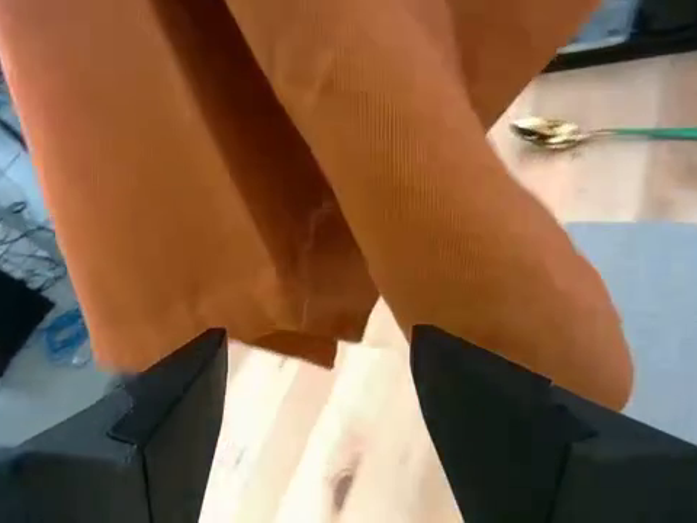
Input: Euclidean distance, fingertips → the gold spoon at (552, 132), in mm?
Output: 399 mm in a straight line.
